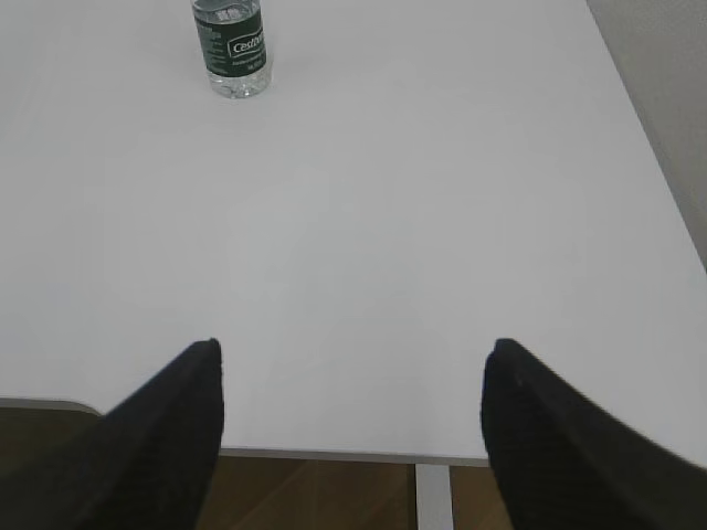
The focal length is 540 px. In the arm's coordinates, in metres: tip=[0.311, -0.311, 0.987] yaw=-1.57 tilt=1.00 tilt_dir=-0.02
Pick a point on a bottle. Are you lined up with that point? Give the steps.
Bottle: pixel (232, 48)
Spot straight below the gripper: (330, 503)
Gap right in the image ≈ -0.092 m
Gap up in the image ≈ 0.372 m
Image right, in the arm's axes = (cos(yaw), sin(yaw)) = (cos(-1.57), sin(-1.57)) = (0.001, -1.000)
Image up, in the arm's axes = (-sin(yaw), cos(yaw)) = (1.000, 0.001)
Move = gap right · image right + gap up · image up = -0.092 · (0.001, -1.000) + 0.372 · (1.000, 0.001) = (0.372, 0.092) m
New position = tip + move = (0.311, -0.311) + (0.372, 0.092) = (0.683, -0.219) m
Length of the move = √(0.372² + 0.092²) = 0.383 m
Lined up (within 0.02 m)? 0.383 ≥ 0.02, so no
